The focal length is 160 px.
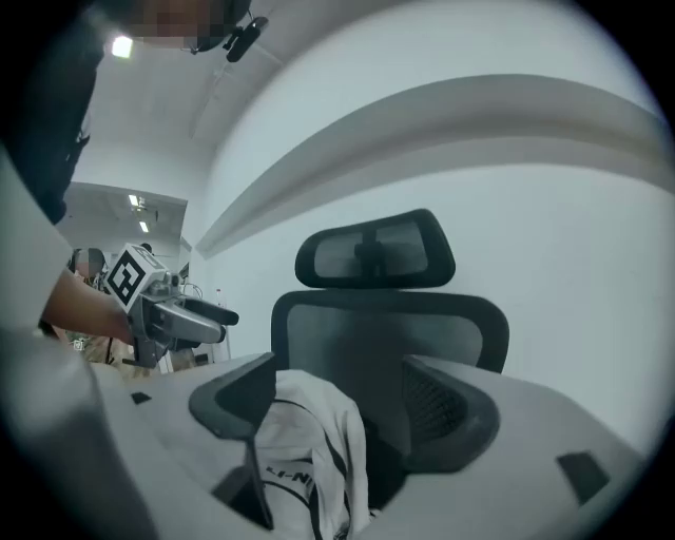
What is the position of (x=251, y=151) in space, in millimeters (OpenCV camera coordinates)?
(-438, -614, 641)

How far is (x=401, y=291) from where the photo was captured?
288 mm

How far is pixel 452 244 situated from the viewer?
30.3 cm

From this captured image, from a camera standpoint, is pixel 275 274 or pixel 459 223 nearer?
pixel 459 223

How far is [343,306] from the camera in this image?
35.3 cm

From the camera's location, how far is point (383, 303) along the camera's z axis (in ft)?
0.998

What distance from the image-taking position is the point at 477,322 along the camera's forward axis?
0.195m

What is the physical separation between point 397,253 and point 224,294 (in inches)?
48.06

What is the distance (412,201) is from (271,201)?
0.661 m

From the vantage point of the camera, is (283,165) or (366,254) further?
(283,165)

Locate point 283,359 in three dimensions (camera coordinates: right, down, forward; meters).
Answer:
(-0.155, 0.249, 0.409)

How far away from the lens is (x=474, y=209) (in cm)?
27.7

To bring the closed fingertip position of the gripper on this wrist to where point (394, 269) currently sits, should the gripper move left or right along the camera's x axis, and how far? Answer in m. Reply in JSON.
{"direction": "right", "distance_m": 0.120}

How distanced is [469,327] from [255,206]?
0.979 m

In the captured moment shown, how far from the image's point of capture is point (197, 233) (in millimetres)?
1328

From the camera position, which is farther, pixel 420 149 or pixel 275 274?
pixel 275 274

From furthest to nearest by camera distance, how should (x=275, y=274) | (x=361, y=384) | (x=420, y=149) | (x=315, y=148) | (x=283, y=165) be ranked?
(x=275, y=274) > (x=283, y=165) > (x=315, y=148) > (x=420, y=149) > (x=361, y=384)

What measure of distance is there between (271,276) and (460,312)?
0.679 m

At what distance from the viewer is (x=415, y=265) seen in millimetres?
271

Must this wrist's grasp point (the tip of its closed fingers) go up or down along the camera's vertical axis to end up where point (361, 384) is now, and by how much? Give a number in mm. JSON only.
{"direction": "down", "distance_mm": 183}

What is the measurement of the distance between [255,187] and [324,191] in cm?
33.0

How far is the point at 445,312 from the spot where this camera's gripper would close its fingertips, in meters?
0.225

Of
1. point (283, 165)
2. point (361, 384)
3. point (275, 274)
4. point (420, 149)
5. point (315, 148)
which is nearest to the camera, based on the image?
point (361, 384)

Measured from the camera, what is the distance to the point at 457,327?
8.46 inches

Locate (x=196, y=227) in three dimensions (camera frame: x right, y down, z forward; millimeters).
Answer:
(-1616, -511, 1447)

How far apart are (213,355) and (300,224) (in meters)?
1.589

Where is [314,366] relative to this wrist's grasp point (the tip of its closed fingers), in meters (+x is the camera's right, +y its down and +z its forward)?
(-0.050, 0.186, 0.259)
